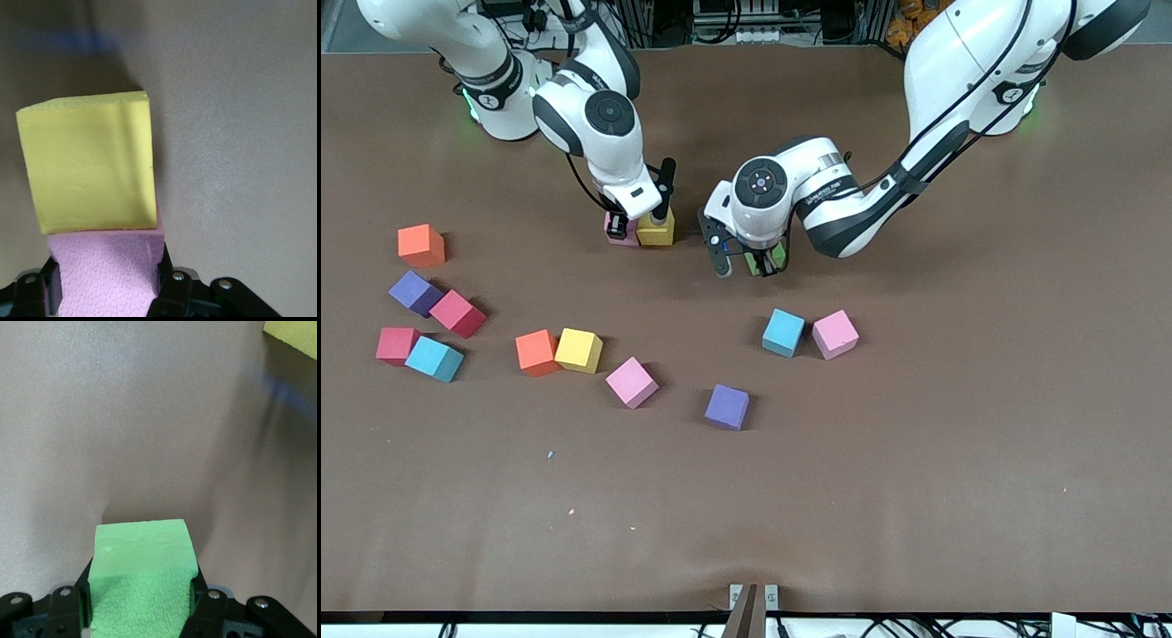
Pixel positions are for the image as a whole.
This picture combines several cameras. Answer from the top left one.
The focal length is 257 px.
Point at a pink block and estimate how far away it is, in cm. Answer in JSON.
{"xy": [108, 270], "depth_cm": 12.5}
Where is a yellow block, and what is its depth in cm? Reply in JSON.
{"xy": [89, 163], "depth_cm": 11.3}
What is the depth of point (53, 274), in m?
0.122
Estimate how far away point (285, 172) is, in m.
0.174
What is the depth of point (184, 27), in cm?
15.0
